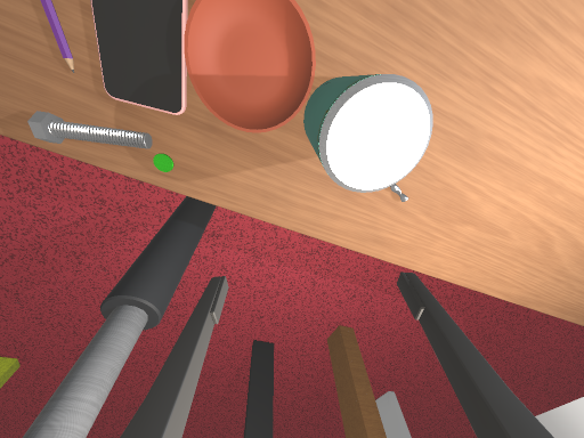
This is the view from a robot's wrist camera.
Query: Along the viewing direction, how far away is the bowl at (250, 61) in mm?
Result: 201mm
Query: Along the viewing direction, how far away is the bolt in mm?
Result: 208mm
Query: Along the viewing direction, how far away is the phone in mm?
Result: 190mm
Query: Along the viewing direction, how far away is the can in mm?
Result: 137mm
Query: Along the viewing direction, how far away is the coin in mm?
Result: 247mm
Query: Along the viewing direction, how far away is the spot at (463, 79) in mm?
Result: 222mm
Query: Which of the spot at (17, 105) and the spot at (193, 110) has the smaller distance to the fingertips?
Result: the spot at (193, 110)
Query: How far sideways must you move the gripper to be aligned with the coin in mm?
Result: left 153mm
